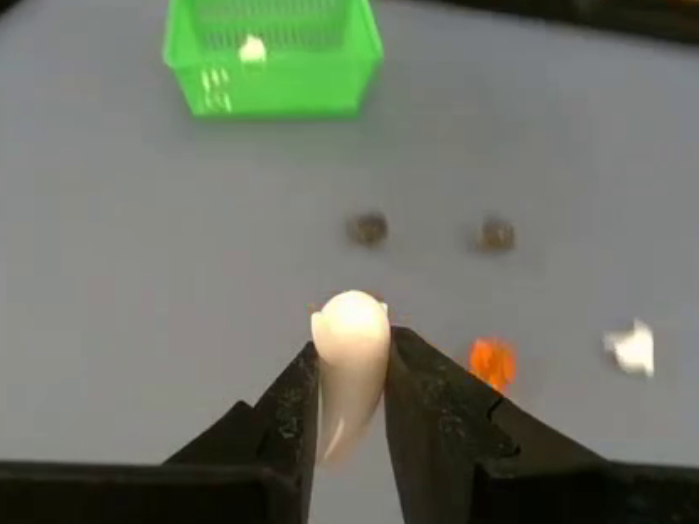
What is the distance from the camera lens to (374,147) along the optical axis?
421 mm

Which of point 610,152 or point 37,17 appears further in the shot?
point 37,17

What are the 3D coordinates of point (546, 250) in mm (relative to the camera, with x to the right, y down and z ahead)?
(127, -8, 376)

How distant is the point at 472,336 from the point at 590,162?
7.38 inches

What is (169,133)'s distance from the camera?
1.338ft

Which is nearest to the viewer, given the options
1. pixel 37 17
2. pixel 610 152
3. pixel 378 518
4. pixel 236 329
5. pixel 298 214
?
pixel 378 518

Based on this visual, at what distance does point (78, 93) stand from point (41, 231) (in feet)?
0.49

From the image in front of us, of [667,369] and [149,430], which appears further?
[667,369]

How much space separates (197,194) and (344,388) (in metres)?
0.30

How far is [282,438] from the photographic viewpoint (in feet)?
0.21

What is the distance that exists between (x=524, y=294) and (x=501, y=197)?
0.08 metres

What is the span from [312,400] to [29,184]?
36.9 cm

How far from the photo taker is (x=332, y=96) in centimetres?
40.2

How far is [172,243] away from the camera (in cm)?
34.7

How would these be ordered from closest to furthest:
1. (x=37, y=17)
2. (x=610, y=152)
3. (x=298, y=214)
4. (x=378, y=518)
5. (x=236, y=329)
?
(x=378, y=518), (x=236, y=329), (x=298, y=214), (x=610, y=152), (x=37, y=17)

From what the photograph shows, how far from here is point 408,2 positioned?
1.786 ft

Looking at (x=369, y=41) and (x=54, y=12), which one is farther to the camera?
(x=54, y=12)

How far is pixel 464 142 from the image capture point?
433 mm

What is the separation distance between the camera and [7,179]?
1.194 ft

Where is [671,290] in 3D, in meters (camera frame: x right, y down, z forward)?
(0.200, 0.018, 0.368)

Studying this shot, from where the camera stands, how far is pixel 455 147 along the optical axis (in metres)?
0.43

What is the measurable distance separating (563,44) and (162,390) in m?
0.47

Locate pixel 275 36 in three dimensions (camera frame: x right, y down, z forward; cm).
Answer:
(-6.3, -18.9, 45.0)
